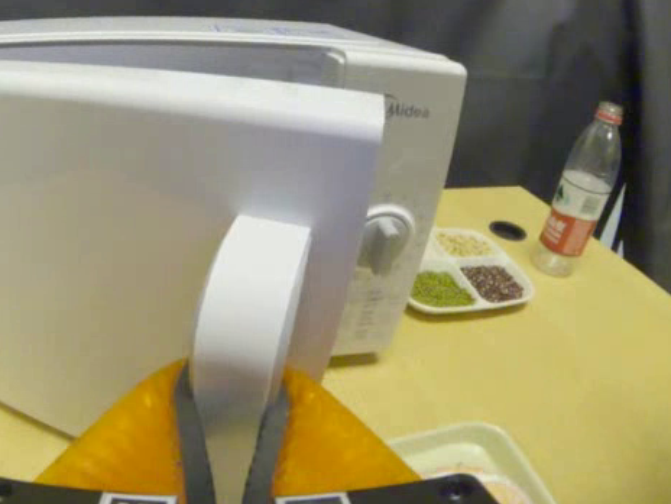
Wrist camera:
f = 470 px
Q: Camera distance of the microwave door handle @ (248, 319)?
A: 10.8cm
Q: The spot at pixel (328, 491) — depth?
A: 8.6cm
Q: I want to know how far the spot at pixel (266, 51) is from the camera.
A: 22.2cm
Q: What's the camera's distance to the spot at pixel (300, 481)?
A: 8.9cm
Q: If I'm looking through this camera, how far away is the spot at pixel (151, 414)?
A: 10.7cm
